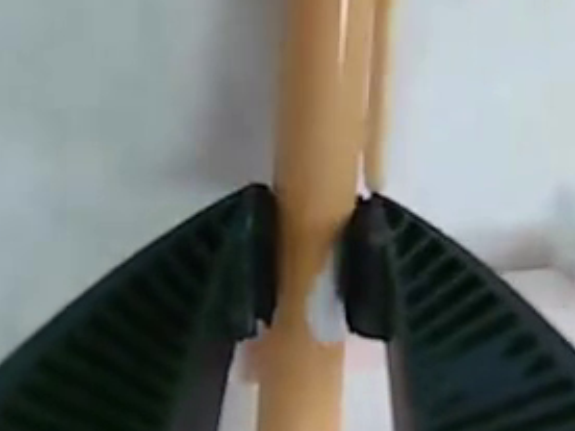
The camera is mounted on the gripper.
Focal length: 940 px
pixel [394, 261] camera depth ... 12.1 cm
spatial distance pixel [555, 359] to pixel [394, 261] ... 2.6 cm
depth of pixel [555, 359] ... 10.2 cm
depth reading for pixel [494, 290] ... 11.4 cm
closer to viewer pixel [113, 371] vs pixel [244, 26] ... Pixel [113, 371]
